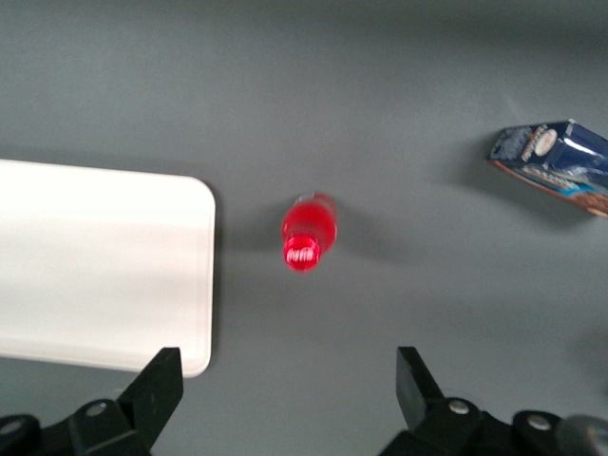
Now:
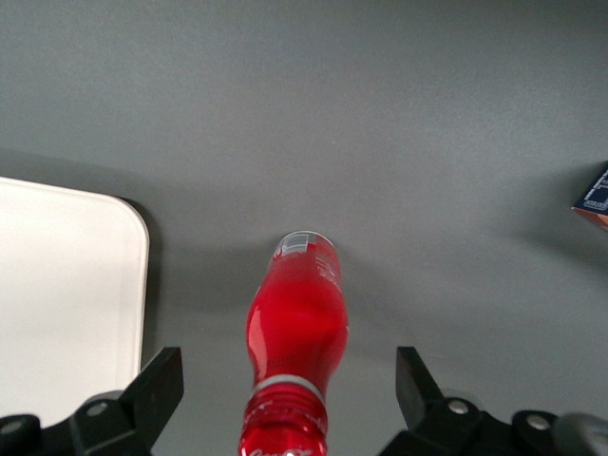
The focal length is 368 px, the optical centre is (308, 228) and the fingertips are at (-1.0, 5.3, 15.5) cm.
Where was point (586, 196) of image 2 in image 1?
[491, 151]
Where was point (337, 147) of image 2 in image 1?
[328, 135]
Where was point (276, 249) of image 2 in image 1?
[295, 203]
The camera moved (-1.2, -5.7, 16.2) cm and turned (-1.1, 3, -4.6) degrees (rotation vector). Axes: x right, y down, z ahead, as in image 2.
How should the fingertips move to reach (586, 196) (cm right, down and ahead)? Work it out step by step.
In image 1: (491, 151)
Lens distortion: small
Corrected for the turn = (491, 151) rotated by (1.1, -3, 4.6) degrees = (474, 159)
Disparity in x = 474 - 586 = -112 px
Pixels from centre = 474 - 308 = 166 px
Depth = (focal length * move right - pixels from centre * move ahead) / disparity = (368 * (-1.2) - 166 * 16.2) / (-112) = (-441.6 - 2689.2) / (-112) = -3130.8 / (-112) = 28.0 cm
Right of the camera ~ 21.5 cm
Down from the camera ~ -2.5 cm
From the fingertips = (right, down, depth) - fingertips = (21.5, -2.5, 28.0) - (-1.0, 5.3, 15.5) = (22.5, -7.8, 12.5) cm
If I closed now, would that point be between the fingertips? no
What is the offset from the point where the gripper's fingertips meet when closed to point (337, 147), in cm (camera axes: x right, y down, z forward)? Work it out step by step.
In image 1: (328, 135)
Lens distortion: small
Corrected for the turn = (328, 135) rotated by (1.1, -3, 4.6) degrees = (316, 129)
Disparity in x = 316 - 337 = -21 px
Pixels from centre = 316 - 308 = 8 px
Depth = (focal length * move right - pixels from centre * move ahead) / disparity = (368 * (-1.2) - 8 * 16.2) / (-21) = (-441.6 - 129.6) / (-21) = -571.2 / (-21) = 27.2 cm
Right of the camera = (x - centre x) * depth / focal length = (337 - 308) * 27.2 / 368 = 2.1 cm
Down from the camera = (y - centre y) * depth / focal length = (147 - 228) * 27.2 / 368 = -6.0 cm
From the fingertips = (right, down, depth) - fingertips = (2.1, -6.0, 27.2) - (-1.0, 5.3, 15.5) = (3.1, -11.3, 11.7) cm
If I closed now, would that point be between the fingertips? no
